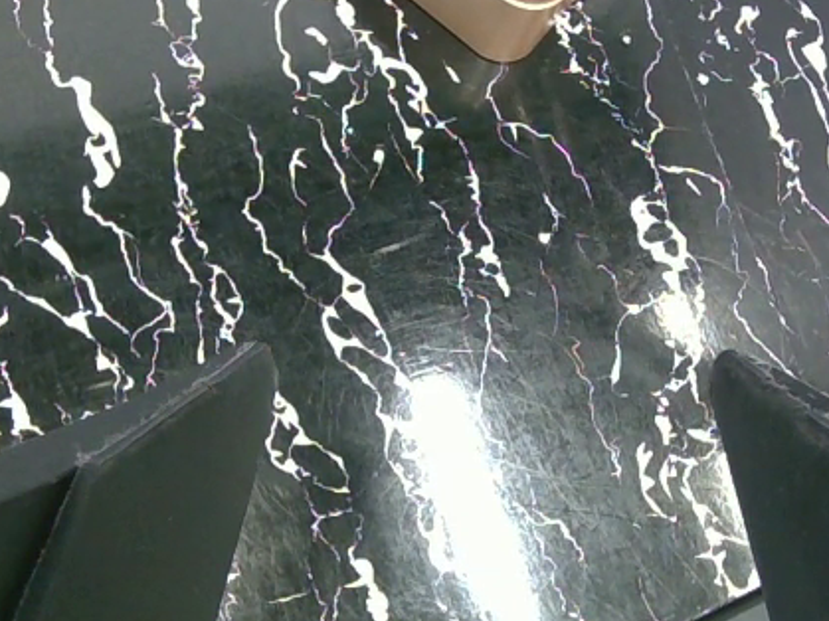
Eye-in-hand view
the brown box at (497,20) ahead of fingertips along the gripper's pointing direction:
24.4 cm
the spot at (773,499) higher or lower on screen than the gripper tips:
lower
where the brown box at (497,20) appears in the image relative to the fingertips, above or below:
above
